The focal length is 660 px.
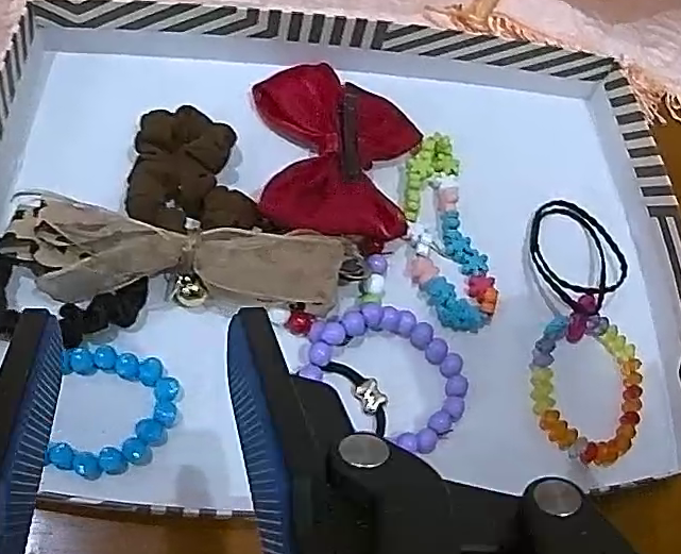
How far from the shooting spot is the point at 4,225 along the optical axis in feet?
0.839

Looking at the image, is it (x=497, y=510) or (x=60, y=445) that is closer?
(x=497, y=510)

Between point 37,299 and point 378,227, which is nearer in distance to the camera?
point 37,299

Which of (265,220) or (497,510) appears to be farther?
(265,220)

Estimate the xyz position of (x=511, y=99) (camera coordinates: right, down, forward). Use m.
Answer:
(0.101, -0.095, 0.356)

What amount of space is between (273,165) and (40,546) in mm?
193

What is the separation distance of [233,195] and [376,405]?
10.4cm

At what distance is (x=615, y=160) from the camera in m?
0.349

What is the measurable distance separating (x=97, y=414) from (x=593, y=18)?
1.249ft

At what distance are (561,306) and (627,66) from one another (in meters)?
0.198

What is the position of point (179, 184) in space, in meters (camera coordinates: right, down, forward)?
(-0.067, -0.038, 0.264)

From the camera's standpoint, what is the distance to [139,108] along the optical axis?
11.67 inches

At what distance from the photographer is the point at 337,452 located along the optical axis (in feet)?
0.284

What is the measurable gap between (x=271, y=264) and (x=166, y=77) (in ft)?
0.422

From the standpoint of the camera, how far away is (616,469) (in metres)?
0.274

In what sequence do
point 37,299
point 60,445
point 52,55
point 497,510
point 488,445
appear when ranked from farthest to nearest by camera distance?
point 52,55 → point 488,445 → point 37,299 → point 60,445 → point 497,510

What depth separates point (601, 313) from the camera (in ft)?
1.012

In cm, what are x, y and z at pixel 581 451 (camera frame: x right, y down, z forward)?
(11.0, 7.8, 27.0)

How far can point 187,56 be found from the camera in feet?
1.029

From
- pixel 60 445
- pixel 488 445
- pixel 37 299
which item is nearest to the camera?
pixel 60 445

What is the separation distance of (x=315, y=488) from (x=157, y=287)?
19.3 cm

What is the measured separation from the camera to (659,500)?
0.274 m

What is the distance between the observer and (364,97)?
1.032 feet
